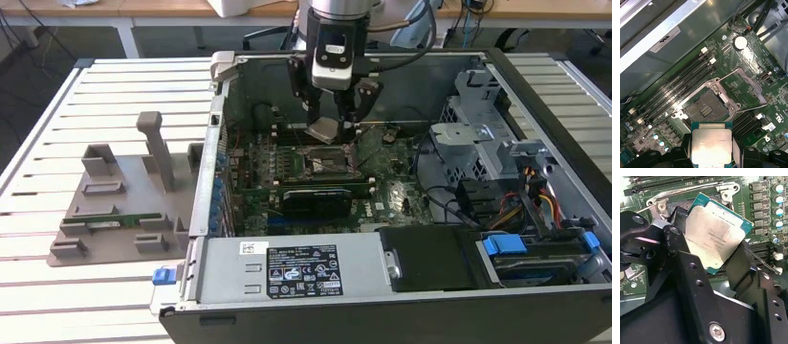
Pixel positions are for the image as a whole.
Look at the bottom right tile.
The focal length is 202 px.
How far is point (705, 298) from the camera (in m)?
0.075
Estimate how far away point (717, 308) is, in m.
0.073
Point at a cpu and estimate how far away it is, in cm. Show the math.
Location: (715, 237)
Opposite edges: (686, 220), (734, 250)
Size in the image = √((734 − 686)² + (250 − 220)²) = 57 px
True size ≈ 4.3 cm
Depth = focal length × true size ÷ size in the image = 202 × 4.3 ÷ 57 = 15.2 cm
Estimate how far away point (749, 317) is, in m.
0.088
